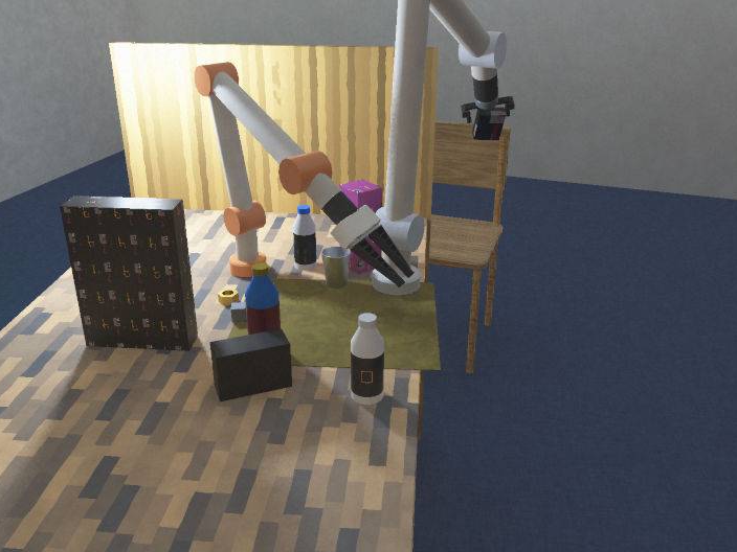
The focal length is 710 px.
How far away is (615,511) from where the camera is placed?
2.067 metres

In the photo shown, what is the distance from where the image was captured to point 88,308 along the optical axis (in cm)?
134.8

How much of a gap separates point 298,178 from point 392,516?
592 millimetres

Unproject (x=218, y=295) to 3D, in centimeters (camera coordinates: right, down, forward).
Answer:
(-32.6, 4.2, 154.6)

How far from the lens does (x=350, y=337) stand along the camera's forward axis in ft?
4.656

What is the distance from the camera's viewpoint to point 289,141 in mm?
1326

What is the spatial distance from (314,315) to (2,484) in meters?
0.659

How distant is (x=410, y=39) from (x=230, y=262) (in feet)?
2.139

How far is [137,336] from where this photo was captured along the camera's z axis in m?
1.365

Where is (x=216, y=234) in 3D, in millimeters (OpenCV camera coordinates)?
(-406, -110, 1895)

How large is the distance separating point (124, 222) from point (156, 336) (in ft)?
0.771

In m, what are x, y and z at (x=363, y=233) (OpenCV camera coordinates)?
(-0.009, -0.076, 1.272)

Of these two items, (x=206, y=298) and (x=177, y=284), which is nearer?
(x=177, y=284)

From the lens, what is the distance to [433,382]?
2.649 meters

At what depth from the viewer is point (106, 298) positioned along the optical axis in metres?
1.334

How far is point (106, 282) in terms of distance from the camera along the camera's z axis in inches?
51.94

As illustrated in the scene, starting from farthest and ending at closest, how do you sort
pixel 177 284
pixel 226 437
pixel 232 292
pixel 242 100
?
1. pixel 232 292
2. pixel 242 100
3. pixel 177 284
4. pixel 226 437

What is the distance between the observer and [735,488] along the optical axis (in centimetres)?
215.5

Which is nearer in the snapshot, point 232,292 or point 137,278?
point 137,278

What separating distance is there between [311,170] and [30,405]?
0.627 metres

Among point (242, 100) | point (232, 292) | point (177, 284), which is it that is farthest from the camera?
point (232, 292)

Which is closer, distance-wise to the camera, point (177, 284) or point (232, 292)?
point (177, 284)

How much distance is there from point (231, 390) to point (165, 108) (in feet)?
3.353
